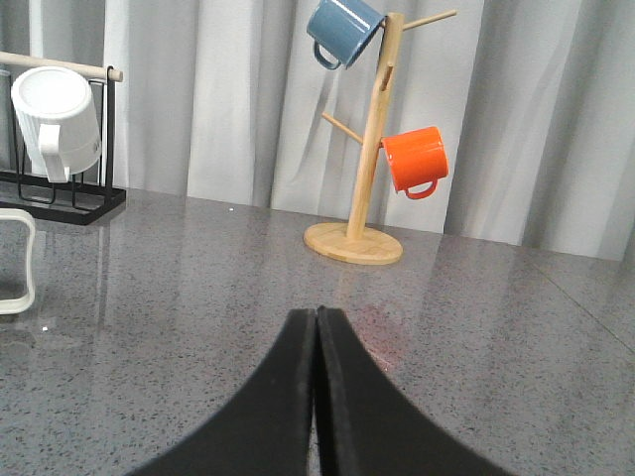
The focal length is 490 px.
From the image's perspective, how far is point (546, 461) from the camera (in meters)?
0.310

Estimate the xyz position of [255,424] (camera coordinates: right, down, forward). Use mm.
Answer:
(-8, 27, 68)

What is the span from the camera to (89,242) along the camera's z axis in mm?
529

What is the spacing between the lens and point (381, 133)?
0.608 m

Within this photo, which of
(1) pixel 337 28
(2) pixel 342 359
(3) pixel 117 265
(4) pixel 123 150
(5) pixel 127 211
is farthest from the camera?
(4) pixel 123 150

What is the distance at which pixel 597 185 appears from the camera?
753 mm

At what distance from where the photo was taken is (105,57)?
68.3 centimetres

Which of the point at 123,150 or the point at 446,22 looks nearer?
the point at 446,22

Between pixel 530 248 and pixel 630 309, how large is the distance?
8.04 inches

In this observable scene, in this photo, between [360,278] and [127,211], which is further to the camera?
[127,211]

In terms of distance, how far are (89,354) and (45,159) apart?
263 millimetres

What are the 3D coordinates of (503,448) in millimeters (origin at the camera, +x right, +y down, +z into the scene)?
(121, 142, 316)

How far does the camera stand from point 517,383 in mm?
393

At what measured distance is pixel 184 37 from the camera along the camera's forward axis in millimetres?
706

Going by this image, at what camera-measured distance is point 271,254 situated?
0.581 metres

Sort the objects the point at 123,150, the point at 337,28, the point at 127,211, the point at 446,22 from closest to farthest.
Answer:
the point at 337,28, the point at 127,211, the point at 446,22, the point at 123,150

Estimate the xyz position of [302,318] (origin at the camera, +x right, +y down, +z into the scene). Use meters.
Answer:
(-0.003, 0.020, 0.106)

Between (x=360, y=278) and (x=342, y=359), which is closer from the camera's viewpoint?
(x=342, y=359)

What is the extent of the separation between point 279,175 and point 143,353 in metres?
0.454

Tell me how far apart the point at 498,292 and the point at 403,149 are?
0.204 metres

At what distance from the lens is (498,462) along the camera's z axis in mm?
302

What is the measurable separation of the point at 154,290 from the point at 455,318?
293 millimetres

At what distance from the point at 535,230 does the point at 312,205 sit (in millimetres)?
370
